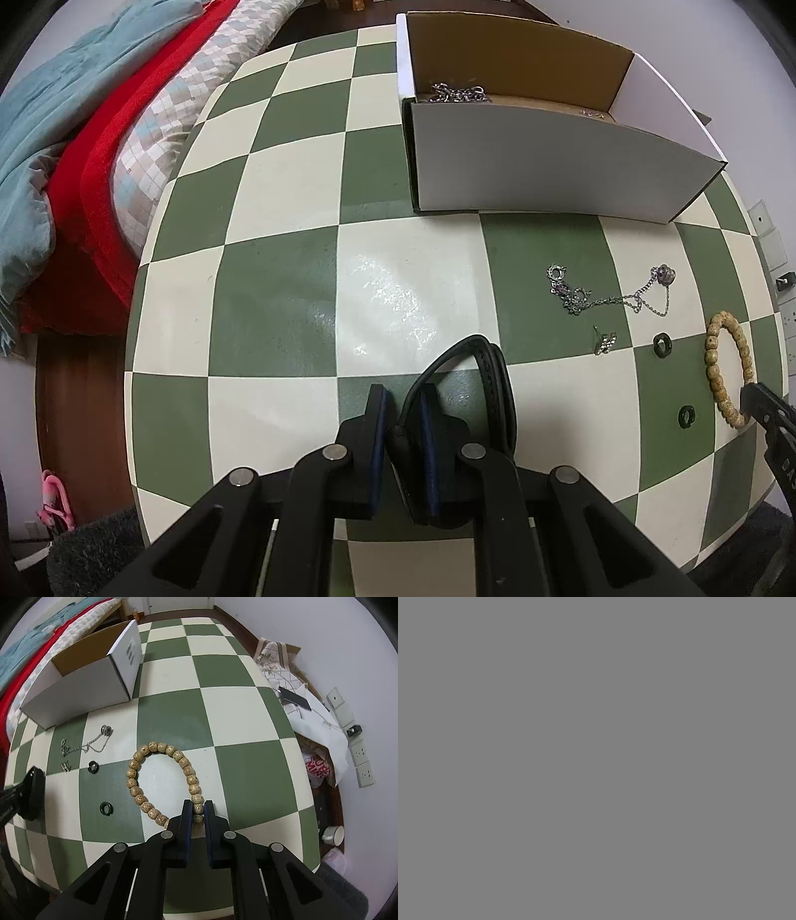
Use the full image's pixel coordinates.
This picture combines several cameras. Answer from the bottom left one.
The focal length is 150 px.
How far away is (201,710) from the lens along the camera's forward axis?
155 millimetres

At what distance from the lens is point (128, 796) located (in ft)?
0.416

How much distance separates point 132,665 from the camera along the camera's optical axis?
0.150m

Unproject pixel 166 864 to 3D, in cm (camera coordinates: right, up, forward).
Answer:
(-1.5, -4.7, 6.1)

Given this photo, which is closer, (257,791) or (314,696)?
(257,791)

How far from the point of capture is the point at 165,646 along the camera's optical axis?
19.7 centimetres

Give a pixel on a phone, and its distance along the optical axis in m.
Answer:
(295, 697), 0.463 m

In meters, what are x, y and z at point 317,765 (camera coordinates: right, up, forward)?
(0.412, 0.000, 0.409)

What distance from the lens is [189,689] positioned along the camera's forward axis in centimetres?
16.4

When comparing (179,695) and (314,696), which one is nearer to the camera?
(179,695)

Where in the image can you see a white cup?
[332,836]

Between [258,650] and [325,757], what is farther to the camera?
[258,650]

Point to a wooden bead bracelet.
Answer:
(159, 748)

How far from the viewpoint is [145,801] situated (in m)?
0.124

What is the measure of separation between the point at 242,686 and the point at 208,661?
0.216ft

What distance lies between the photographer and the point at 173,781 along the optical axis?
13.2 centimetres

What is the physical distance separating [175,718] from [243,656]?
0.166m

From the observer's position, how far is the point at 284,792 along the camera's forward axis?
131 mm

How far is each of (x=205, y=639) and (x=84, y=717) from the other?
0.237 metres

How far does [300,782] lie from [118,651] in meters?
0.227
